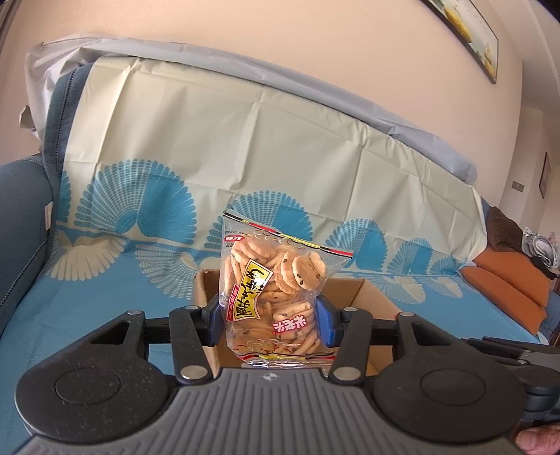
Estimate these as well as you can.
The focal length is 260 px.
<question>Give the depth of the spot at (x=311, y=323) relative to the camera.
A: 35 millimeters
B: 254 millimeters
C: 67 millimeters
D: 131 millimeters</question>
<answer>D</answer>
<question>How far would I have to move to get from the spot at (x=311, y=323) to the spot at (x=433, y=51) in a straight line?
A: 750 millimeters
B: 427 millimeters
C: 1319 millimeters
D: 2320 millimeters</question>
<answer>C</answer>
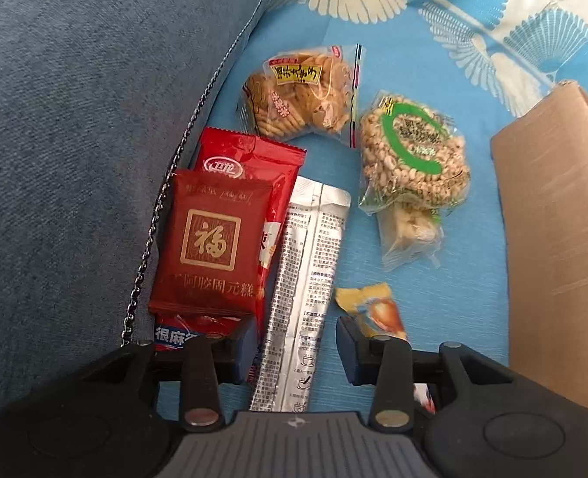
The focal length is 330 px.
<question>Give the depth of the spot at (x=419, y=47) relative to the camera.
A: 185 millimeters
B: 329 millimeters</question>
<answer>B</answer>
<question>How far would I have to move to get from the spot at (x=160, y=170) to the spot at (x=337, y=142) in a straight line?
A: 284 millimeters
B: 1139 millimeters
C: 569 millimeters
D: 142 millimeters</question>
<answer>D</answer>
